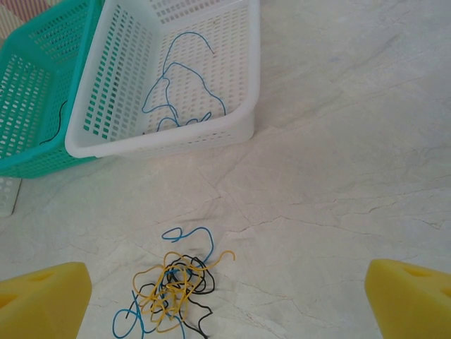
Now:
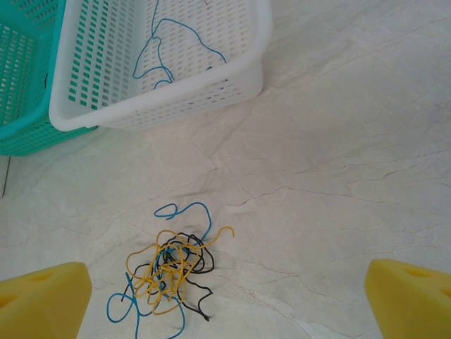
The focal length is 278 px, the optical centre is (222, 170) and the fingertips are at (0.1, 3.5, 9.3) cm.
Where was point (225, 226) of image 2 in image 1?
[226, 250]
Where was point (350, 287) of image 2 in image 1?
[338, 310]
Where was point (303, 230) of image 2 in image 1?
[297, 257]
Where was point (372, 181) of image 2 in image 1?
[359, 214]
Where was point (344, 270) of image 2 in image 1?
[333, 295]
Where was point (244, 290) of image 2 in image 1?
[241, 311]
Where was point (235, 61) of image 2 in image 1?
[229, 114]
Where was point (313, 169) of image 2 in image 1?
[307, 202]
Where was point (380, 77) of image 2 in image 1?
[367, 123]
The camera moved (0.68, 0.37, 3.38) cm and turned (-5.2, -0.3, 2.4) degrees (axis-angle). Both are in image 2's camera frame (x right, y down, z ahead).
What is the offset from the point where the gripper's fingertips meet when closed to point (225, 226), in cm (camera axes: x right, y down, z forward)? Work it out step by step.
Same point in image 1: (226, 250)
Lens distortion: small
Corrected for the turn = (226, 250) rotated by (5.2, 0.3, -2.4) degrees = (230, 223)
Shift in x = 230 − 225 = 5 px, too small to triangulate
Depth by eye ≈ 29.9 cm
Right of the camera = (x − centre x) × depth ÷ focal length = (225 − 222) × 29.9 ÷ 278 = 0.3 cm
Down from the camera = (y − centre y) × depth ÷ focal length = (226 − 170) × 29.9 ÷ 278 = 6.0 cm
Offset = (right, down, depth) − fingertips = (0.3, 6.0, 29.9) − (0.1, 3.5, 9.3) = (0.2, 2.5, 20.6) cm
Between the fingers? no
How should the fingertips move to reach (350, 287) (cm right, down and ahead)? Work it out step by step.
Same point in image 1: (338, 310)
Lens distortion: small, but the parallax is too slight for a reliable depth
Depth by eye ≈ 23.6 cm
Right of the camera = (x − centre x) × depth ÷ focal length = (350 − 222) × 23.6 ÷ 278 = 10.9 cm
Down from the camera = (y − centre y) × depth ÷ focal length = (287 − 170) × 23.6 ÷ 278 = 9.9 cm
Offset = (right, down, depth) − fingertips = (10.9, 9.9, 23.6) − (0.1, 3.5, 9.3) = (10.8, 6.4, 14.3) cm
Between the fingers? no
